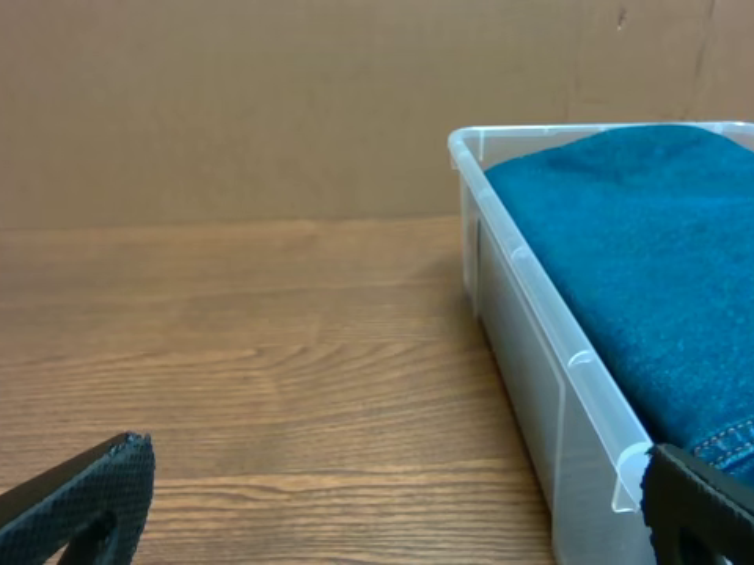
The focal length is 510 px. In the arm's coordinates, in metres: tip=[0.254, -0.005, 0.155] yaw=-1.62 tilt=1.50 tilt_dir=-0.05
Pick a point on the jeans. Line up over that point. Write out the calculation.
Jeans: at (709, 283)
Going straight down, the gripper lands: below the image
Error right in the image ~ 0.155 m
Error up in the image ~ 0.152 m
Image right, in the arm's axes = (cos(yaw), sin(yaw)) = (cos(-1.62), sin(-1.62)) = (-0.049, -0.999)
Image up, in the arm's axes = (-sin(yaw), cos(yaw)) = (0.999, -0.049)
Move = error right * image right + error up * image up = 0.155 * (-0.049, -0.999) + 0.152 * (0.999, -0.049) = (0.144, -0.162) m
New position = tip + move = (0.254, -0.005) + (0.144, -0.162) = (0.398, -0.167) m
Length of the move = sqrt(0.144**2 + (-0.162)**2) = 0.217 m
Lined up before moving (within 0.02 m)? 0.217 >= 0.02, so no
